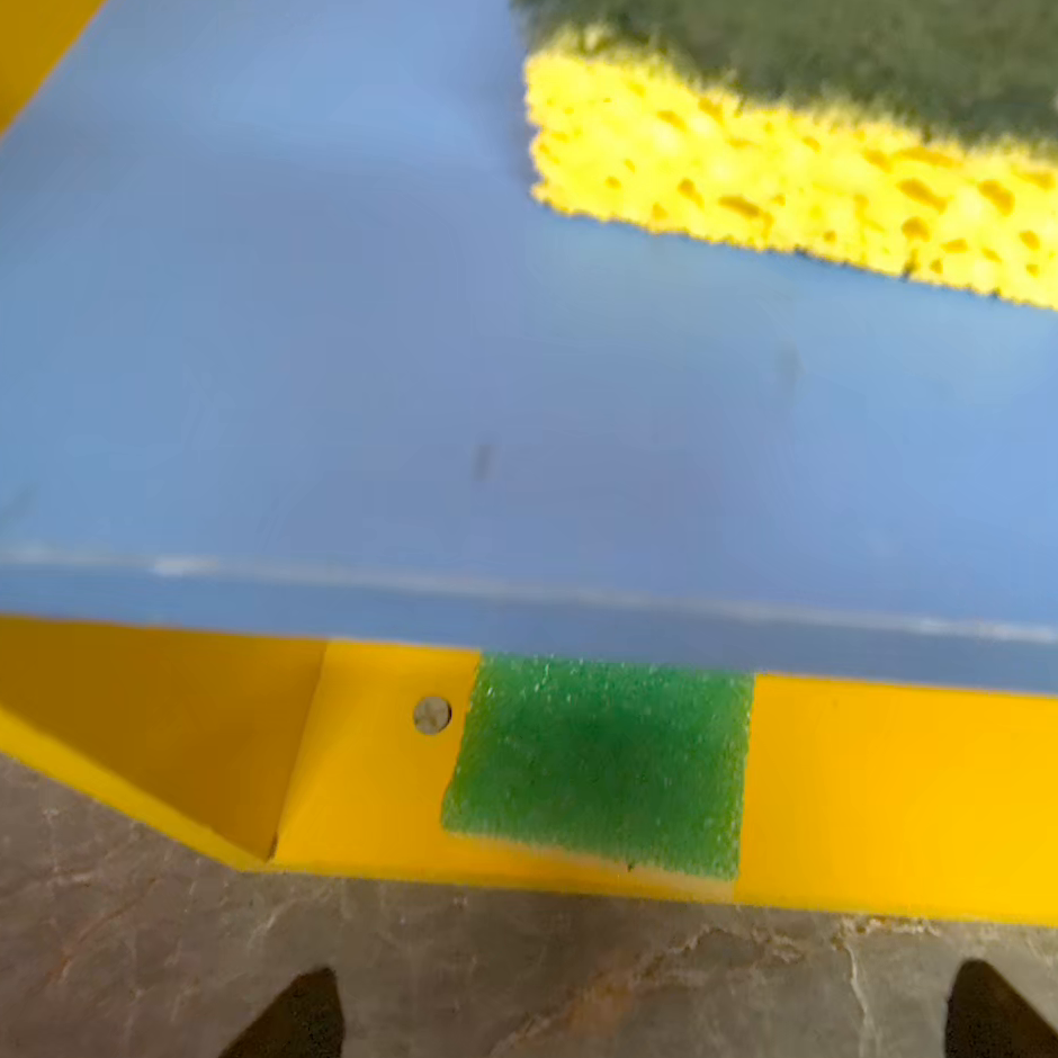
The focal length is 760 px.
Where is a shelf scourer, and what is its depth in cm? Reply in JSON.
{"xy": [902, 89], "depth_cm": 7.1}
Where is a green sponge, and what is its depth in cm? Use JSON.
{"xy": [601, 760], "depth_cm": 17.5}
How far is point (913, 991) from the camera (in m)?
0.184
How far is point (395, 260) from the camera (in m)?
0.084
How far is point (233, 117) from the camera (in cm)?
9.4
